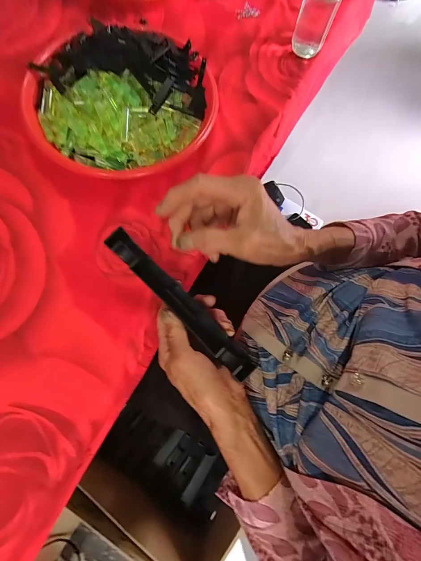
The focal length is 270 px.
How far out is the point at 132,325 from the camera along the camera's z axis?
324 millimetres

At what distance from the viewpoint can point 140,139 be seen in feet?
1.172

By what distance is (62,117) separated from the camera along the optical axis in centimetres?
35.8

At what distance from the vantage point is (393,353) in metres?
0.196

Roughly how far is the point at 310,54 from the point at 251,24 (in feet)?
0.355

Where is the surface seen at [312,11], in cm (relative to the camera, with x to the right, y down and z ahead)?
(16.8, -44.2, 44.5)

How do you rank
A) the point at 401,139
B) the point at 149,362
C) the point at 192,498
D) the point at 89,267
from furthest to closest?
the point at 401,139 → the point at 192,498 → the point at 149,362 → the point at 89,267

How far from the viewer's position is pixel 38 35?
16.63 inches

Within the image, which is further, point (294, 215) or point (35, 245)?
point (294, 215)

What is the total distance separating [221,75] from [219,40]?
0.069 metres

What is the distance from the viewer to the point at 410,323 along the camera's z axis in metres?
0.207

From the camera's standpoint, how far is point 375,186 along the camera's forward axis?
1.368m

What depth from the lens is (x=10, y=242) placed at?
13.24 inches

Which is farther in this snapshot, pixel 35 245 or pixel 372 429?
pixel 35 245

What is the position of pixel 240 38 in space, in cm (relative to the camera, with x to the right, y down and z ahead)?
(4.8, -38.5, 43.0)

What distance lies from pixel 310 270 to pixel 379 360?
0.159 m

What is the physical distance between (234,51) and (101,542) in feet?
2.965

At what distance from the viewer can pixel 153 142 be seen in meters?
0.362

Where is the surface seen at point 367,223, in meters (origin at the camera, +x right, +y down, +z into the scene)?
(0.185, -0.067, 0.320)

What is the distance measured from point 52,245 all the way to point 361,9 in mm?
814

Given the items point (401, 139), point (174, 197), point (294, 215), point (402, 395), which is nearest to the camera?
point (402, 395)

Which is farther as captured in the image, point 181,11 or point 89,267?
point 181,11

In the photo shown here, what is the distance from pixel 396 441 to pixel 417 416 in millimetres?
23
